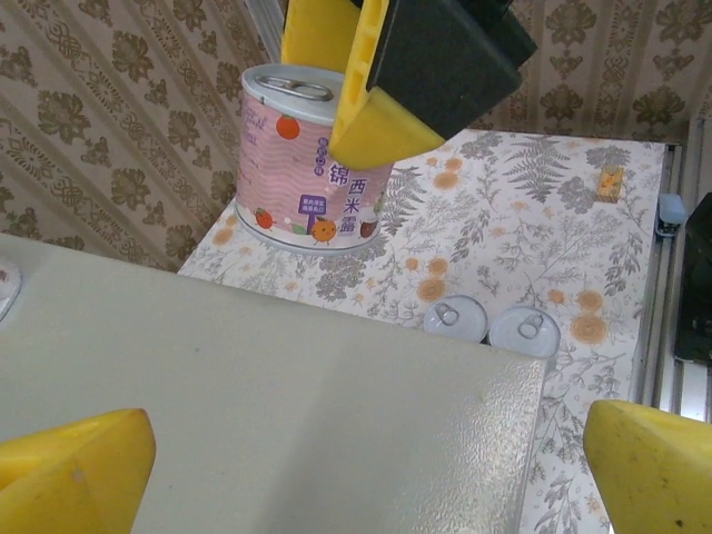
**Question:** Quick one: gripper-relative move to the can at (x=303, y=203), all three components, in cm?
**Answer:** left: 2.6 cm, up: 1.7 cm, forward: 10.5 cm

